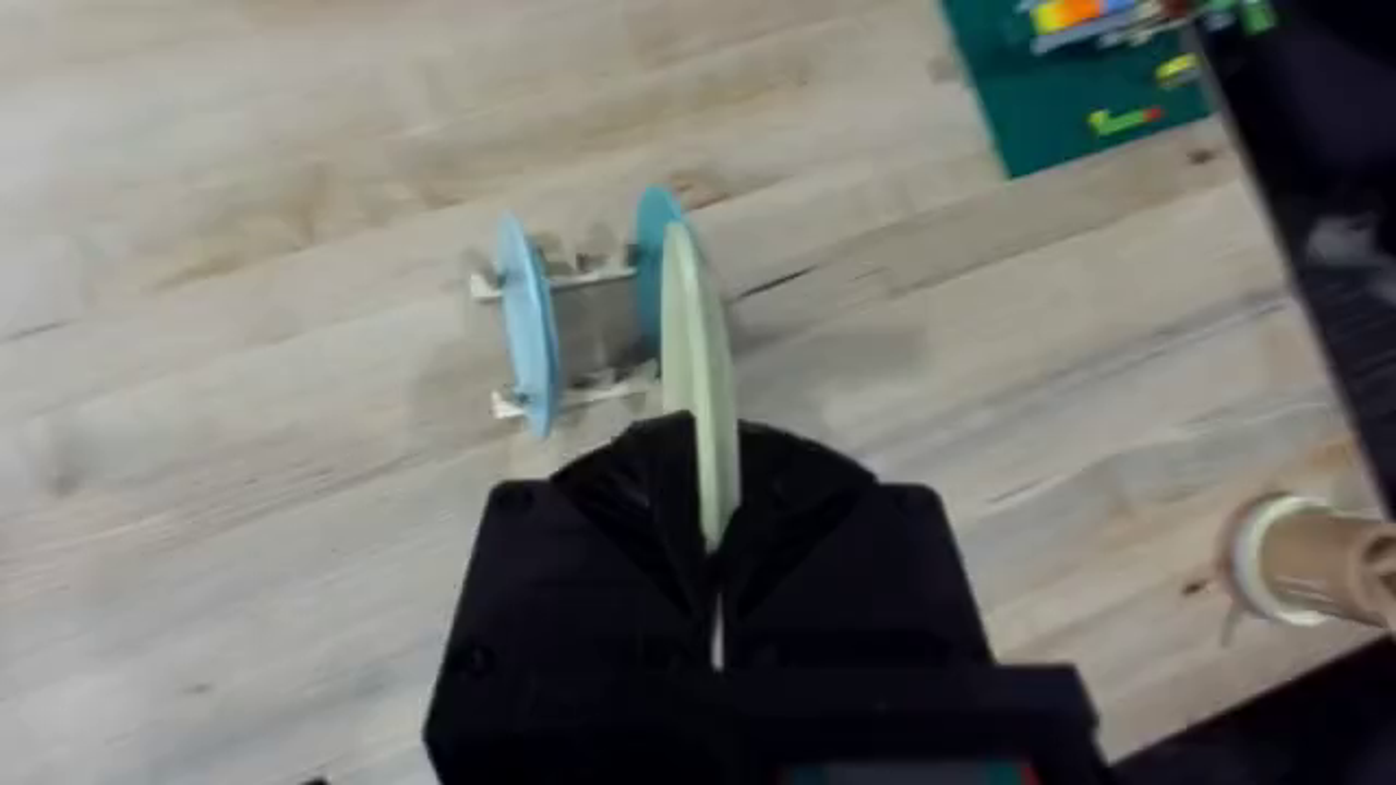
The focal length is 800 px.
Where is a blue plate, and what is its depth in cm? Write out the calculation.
Position in the image: (531, 325)
Edges: (515, 219), (546, 435)
Size in pixels = √((546 - 515)² + (435 - 219)²) = 218 px
Real size ≈ 10.1 cm
Depth = focal length × real size / size in pixels = 800 × 10.1 / 218 = 37.1 cm
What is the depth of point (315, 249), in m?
0.451
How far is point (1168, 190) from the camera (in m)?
0.531
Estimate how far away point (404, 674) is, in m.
0.442
